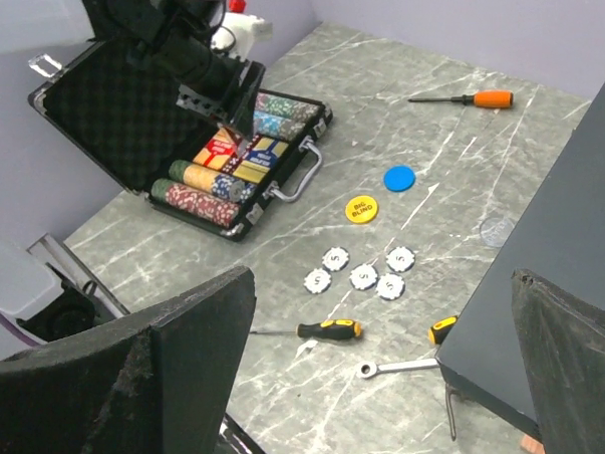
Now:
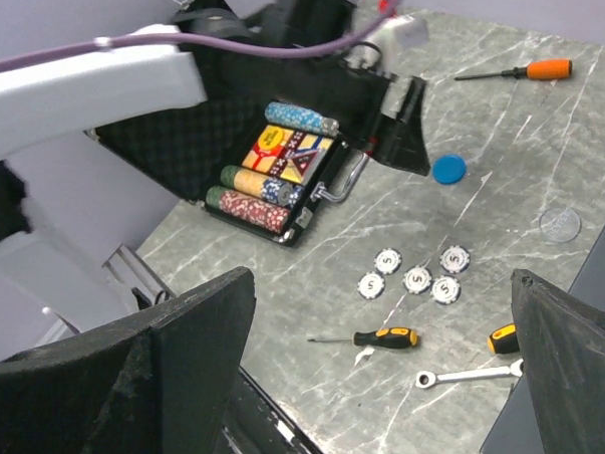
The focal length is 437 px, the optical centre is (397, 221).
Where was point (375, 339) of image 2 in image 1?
[319, 330]
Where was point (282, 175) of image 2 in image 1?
[234, 173]
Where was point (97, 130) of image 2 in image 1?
[44, 102]
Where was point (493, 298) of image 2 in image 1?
[434, 295]
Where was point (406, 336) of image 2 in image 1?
[351, 327]
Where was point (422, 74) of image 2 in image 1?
[378, 94]
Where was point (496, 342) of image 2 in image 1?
[436, 333]
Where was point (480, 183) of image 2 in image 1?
[427, 192]
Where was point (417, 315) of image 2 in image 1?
[362, 310]
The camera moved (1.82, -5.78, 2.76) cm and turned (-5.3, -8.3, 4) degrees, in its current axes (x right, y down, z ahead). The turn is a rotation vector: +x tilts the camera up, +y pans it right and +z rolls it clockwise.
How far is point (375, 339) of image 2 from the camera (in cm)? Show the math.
In image 1: (319, 330)
Lens distortion: small
Without the rotation = (319, 330) rotated by (5.3, 8.3, -4) degrees = (390, 289)
Shift in y = 289 − 339 = -50 px
Pixels from centre = 289 − 221 = 68 px
Depth = (focal length × move down − pixels from centre × move ahead) ÷ shift = (437 × (-5.78) − 68 × 2.76) ÷ (-50) = (-2525.86 − 187.68) ÷ (-50) = -2713.54 ÷ (-50) = 54.3 cm
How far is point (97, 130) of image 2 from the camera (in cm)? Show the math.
In image 1: (44, 102)
Lens distortion: small
Without the rotation = (44, 102) rotated by (5.3, 8.3, -4) degrees = (123, 93)
Shift in y = 93 − 130 = -37 px
Pixels from centre = 93 − 221 = -128 px
Depth = (focal length × move down − pixels from centre × move ahead) ÷ shift = (437 × (-5.78) − (-128) × 2.76) ÷ (-37) = (-2525.86 − (-353.28)) ÷ (-37) = -2172.58 ÷ (-37) = 58.7 cm
